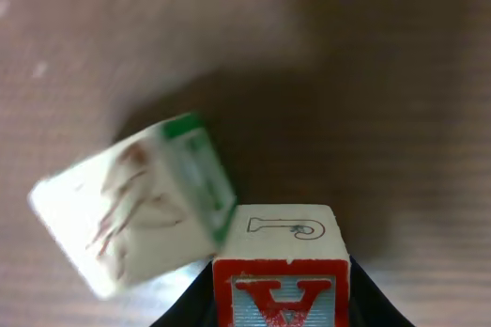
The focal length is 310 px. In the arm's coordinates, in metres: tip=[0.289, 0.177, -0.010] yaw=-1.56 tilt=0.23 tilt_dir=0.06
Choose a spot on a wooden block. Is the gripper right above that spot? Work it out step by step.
Wooden block: pixel (281, 273)
Where the gripper would land: (277, 279)
Offset right in the image ≈ 0.001 m
Offset up in the image ≈ 0.017 m
Image right, in the arm's axes = (cos(yaw), sin(yaw)) = (cos(-1.56), sin(-1.56)) = (0.011, -1.000)
Image up, in the arm's axes = (-sin(yaw), cos(yaw)) = (1.000, 0.011)
Move = offset right · image right + offset up · image up = 0.001 · (0.011, -1.000) + 0.017 · (1.000, 0.011) = (0.017, -0.001) m
Target = tip + move = (0.289, 0.177) + (0.017, -0.001) = (0.306, 0.176) m
Distance to move = √(0.017² + (-0.001)²) = 0.017 m
Lined up (within 0.02 m)? 0.017 < 0.02, so yes
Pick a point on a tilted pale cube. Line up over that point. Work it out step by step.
Tilted pale cube: pixel (141, 211)
Where the gripper would land: (277, 279)
Offset right in the image ≈ -0.029 m
Offset up in the image ≈ 0.031 m
Image right, in the arm's axes = (cos(yaw), sin(yaw)) = (cos(-1.56), sin(-1.56)) = (0.011, -1.000)
Image up, in the arm's axes = (-sin(yaw), cos(yaw)) = (1.000, 0.011)
Move = offset right · image right + offset up · image up = -0.029 · (0.011, -1.000) + 0.031 · (1.000, 0.011) = (0.031, 0.029) m
Target = tip + move = (0.289, 0.177) + (0.031, 0.029) = (0.320, 0.206) m
Distance to move = √(0.031² + 0.029²) = 0.042 m
Lined up already (within 0.02 m)? 0.042 ≥ 0.02, so no
